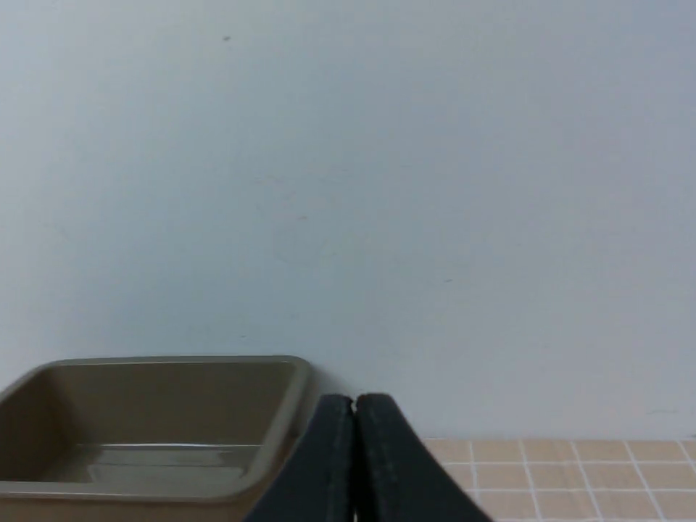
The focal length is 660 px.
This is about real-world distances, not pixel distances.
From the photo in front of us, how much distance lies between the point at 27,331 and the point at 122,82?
29.9 cm

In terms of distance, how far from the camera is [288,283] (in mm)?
642

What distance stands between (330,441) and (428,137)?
1.646ft

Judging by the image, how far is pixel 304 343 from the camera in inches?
26.09

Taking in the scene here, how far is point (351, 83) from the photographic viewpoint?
1.859 feet

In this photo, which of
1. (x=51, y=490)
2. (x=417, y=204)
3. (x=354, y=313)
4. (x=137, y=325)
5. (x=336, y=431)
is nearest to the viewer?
(x=336, y=431)

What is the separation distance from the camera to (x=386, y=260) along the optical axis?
0.618 metres

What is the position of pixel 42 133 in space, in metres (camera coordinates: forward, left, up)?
(0.622, 0.290, 0.121)

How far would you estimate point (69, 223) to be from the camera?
0.653 metres

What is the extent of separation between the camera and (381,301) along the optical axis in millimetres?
634

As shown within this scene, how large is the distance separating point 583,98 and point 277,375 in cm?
37.8

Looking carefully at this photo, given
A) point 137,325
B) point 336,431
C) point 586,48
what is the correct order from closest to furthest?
point 336,431
point 586,48
point 137,325

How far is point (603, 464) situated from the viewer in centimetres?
60.4

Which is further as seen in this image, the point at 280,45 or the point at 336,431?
the point at 280,45

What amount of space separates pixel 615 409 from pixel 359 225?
30.3 cm

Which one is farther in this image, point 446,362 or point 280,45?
point 446,362

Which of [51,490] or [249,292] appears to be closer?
[51,490]

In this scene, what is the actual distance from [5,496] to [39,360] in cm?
25.4

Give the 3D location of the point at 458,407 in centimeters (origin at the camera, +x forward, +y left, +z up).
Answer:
(66.1, -11.1, -14.8)

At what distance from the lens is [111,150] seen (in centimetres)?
61.9

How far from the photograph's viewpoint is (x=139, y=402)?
68.9cm

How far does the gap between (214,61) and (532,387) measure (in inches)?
16.70

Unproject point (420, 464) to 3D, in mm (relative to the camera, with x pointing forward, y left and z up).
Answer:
(89, -10, -27)
